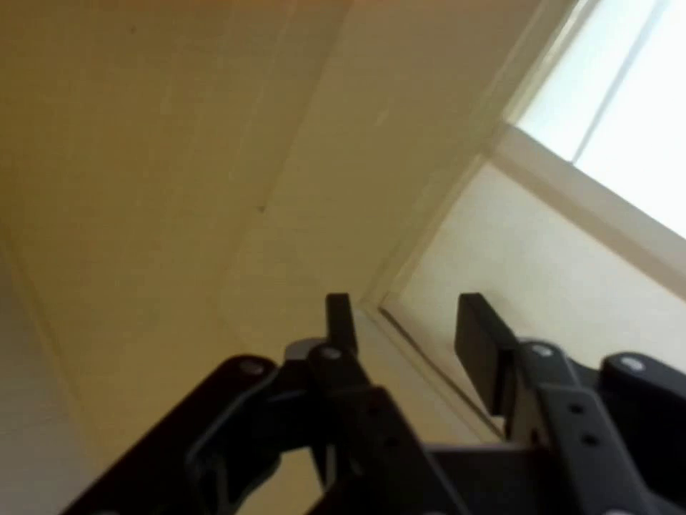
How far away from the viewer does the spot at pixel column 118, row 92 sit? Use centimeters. 70.8 cm
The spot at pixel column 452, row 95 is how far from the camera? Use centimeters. 36.5 cm
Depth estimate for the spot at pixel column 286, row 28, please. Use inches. 18.5 in
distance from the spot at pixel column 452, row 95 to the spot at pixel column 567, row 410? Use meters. 0.303 m
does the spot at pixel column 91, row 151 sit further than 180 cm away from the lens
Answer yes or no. no
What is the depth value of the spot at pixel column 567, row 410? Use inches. 3.8 in
